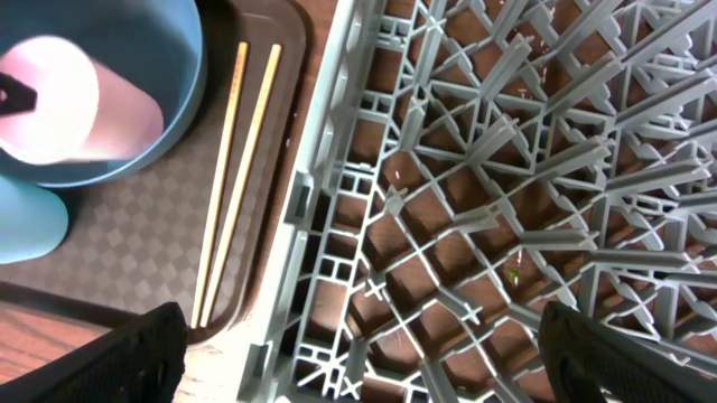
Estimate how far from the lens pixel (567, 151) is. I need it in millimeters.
Its depth is about 235 millimeters.
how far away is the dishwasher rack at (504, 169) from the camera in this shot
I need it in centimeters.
Looks like 27.6 centimeters.
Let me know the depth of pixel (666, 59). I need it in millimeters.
Its depth is about 280 millimeters.
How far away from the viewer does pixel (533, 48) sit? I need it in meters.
Pixel (533, 48) sits about 0.299 meters away.
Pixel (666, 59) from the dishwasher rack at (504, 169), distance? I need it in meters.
It comes to 0.154 meters.
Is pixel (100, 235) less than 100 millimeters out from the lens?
no
